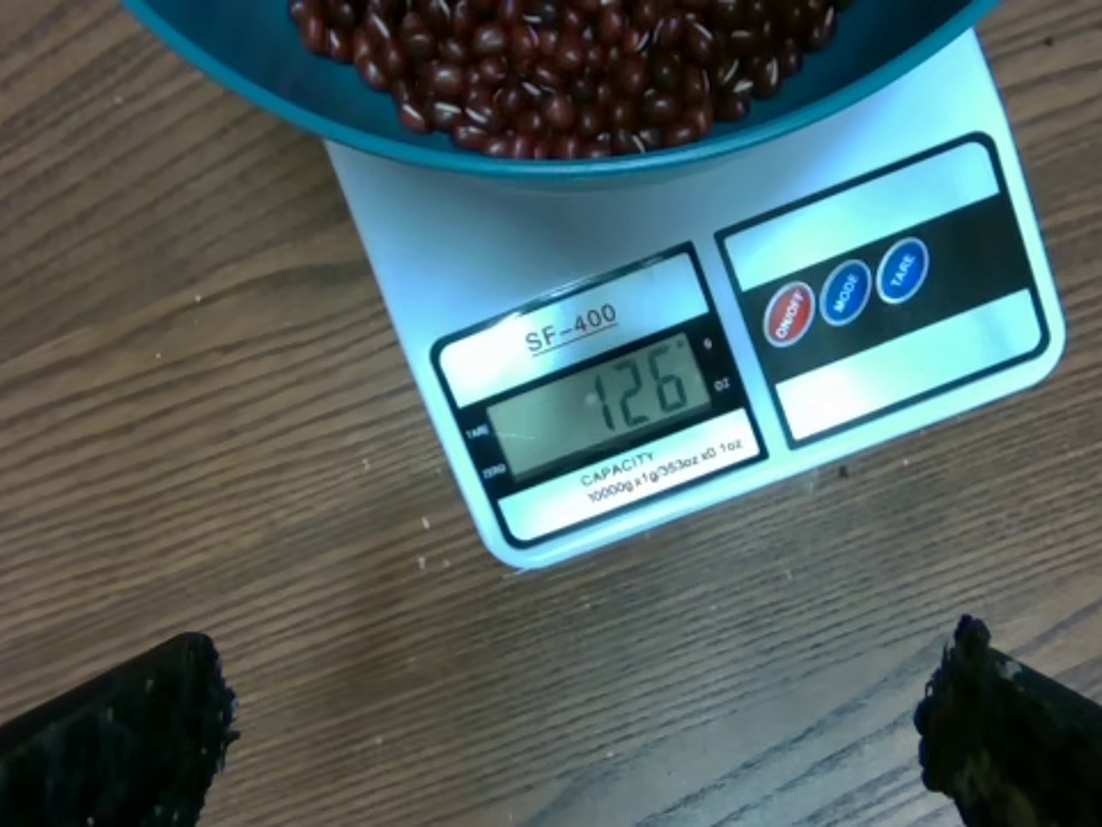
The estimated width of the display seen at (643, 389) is 1.8 cm.
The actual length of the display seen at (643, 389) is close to 5.1 cm.
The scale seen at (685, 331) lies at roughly 18.0 cm from the camera.
